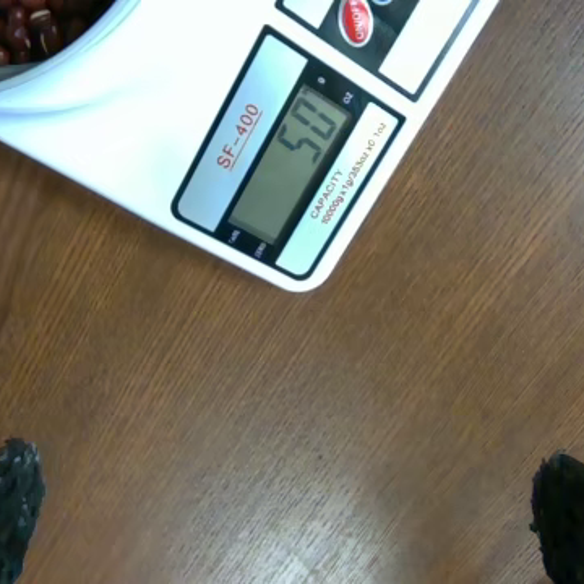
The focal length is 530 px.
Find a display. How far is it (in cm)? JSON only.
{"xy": [317, 119], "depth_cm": 17.6}
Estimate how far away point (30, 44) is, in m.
0.150
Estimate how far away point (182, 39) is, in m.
0.161
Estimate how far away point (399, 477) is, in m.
0.241
